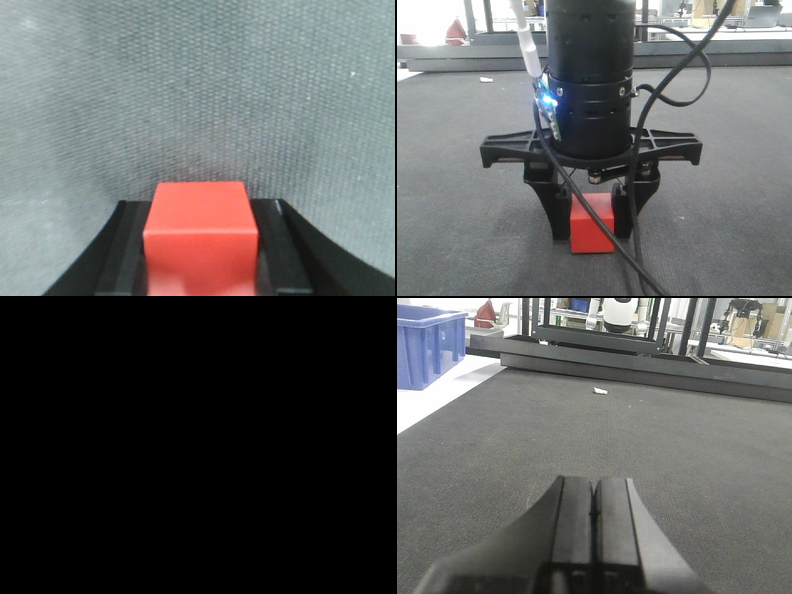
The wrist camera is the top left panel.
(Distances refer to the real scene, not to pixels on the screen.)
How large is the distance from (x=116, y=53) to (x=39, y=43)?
0.093 feet

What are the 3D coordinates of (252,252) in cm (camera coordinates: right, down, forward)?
(1.7, 3.5, 9.3)

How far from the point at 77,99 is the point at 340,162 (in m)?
0.107

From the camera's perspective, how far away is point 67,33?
11.2 cm

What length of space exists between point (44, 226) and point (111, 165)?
1.71 inches

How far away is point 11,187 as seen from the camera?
0.430ft

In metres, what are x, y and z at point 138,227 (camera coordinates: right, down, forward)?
(-0.019, 0.029, 0.098)

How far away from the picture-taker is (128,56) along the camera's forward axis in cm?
11.4

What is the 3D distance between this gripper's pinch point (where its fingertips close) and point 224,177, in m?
0.018

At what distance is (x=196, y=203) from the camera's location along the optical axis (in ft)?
0.341

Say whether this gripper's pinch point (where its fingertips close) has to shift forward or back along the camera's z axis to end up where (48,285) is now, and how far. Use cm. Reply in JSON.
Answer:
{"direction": "forward", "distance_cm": 2.5}

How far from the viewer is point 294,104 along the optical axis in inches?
4.62

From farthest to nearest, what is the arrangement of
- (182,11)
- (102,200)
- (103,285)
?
1. (102,200)
2. (182,11)
3. (103,285)

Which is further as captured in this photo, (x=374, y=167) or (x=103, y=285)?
(x=374, y=167)

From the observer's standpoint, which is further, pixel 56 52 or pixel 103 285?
pixel 56 52

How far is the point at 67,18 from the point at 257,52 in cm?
6.9

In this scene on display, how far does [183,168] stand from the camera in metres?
0.126

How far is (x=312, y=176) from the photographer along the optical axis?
12.5 cm

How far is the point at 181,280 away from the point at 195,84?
6.8 cm

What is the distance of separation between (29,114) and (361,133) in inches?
5.11

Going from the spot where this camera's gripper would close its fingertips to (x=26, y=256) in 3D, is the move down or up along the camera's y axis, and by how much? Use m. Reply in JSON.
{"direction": "down", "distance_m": 0.025}

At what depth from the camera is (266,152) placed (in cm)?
12.3

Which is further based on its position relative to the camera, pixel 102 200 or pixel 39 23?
pixel 102 200

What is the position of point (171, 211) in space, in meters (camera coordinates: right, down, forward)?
(-0.008, 0.024, 0.099)

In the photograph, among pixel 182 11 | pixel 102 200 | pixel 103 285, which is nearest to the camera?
pixel 103 285

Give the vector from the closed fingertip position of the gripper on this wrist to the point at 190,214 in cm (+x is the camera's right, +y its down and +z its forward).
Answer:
(-0.2, -0.5, -2.3)

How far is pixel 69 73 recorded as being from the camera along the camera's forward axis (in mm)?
116
